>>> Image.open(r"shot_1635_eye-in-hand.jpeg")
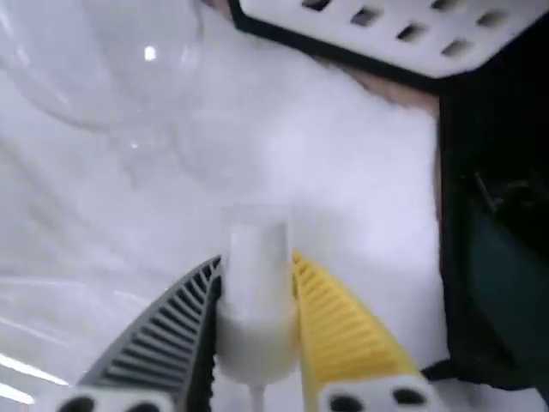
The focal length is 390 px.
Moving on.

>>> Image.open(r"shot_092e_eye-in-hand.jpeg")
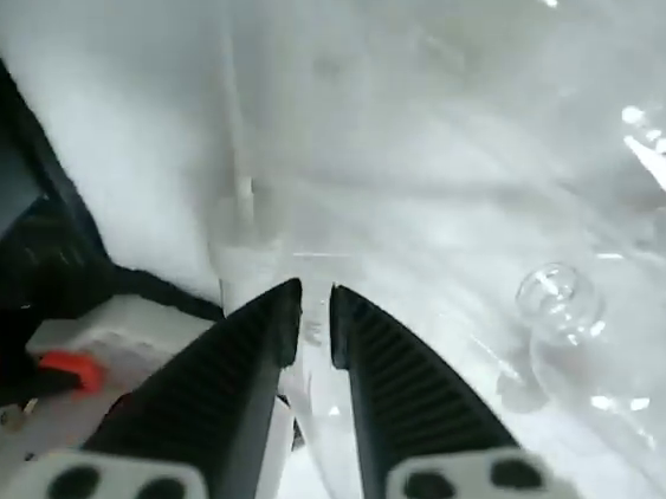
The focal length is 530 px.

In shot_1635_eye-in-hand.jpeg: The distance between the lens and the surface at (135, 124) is 10.9 cm.
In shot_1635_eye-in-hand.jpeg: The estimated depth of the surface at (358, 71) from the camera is 10.2 cm.
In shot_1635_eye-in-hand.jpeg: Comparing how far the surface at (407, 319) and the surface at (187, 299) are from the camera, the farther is the surface at (407, 319).
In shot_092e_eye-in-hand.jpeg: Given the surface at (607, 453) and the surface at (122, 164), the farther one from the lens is the surface at (607, 453).
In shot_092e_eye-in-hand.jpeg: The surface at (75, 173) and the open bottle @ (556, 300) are 15.7 cm apart.
